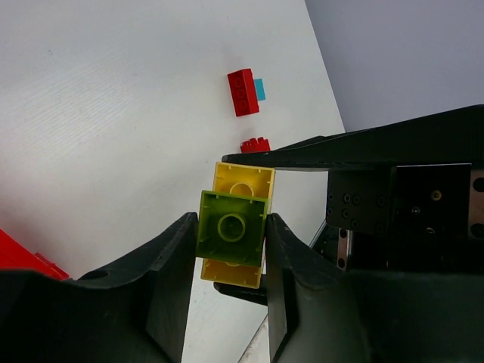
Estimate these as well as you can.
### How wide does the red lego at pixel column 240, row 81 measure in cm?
3.6 cm

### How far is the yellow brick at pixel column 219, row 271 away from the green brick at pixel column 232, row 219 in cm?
3.2 cm

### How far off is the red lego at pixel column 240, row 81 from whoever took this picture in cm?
42.0 cm

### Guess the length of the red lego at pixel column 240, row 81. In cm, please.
6.2 cm

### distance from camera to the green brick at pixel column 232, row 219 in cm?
14.2 cm

